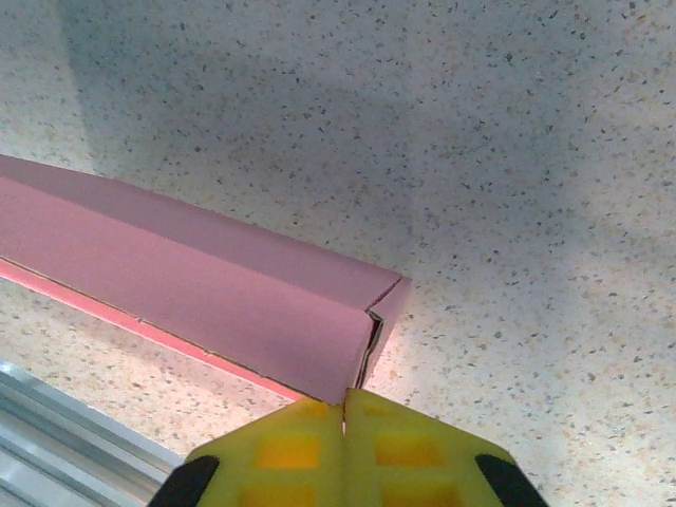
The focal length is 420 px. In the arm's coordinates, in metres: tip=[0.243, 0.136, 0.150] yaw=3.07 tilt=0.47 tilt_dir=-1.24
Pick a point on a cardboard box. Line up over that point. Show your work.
Cardboard box: pixel (294, 316)
Going straight down, the gripper lands at: (394, 314)
Gap right in the image ≈ -0.015 m
Gap up in the image ≈ 0.019 m
Image right, in the arm's axes = (cos(yaw), sin(yaw)) = (cos(3.07), sin(3.07)) = (-0.997, 0.072)
Image up, in the arm's axes = (-sin(yaw), cos(yaw)) = (-0.072, -0.997)
Move = gap right × image right + gap up × image up = -0.015 × (-0.997, 0.072) + 0.019 × (-0.072, -0.997) = (0.014, -0.020) m
New position = tip + move = (0.243, 0.136) + (0.014, -0.020) = (0.257, 0.116) m
Length of the move = √(0.014² + (-0.020)²) = 0.024 m
Lined up already (within 0.02 m)? 0.024 ≥ 0.02, so no
